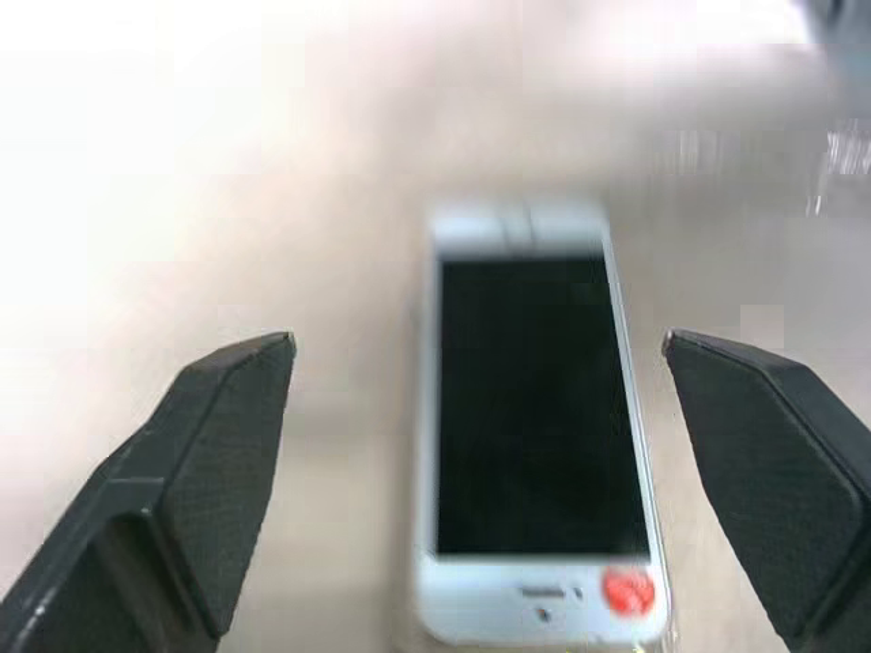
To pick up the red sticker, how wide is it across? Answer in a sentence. It's about 1.1 cm across.
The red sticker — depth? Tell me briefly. Roughly 12.1 cm.
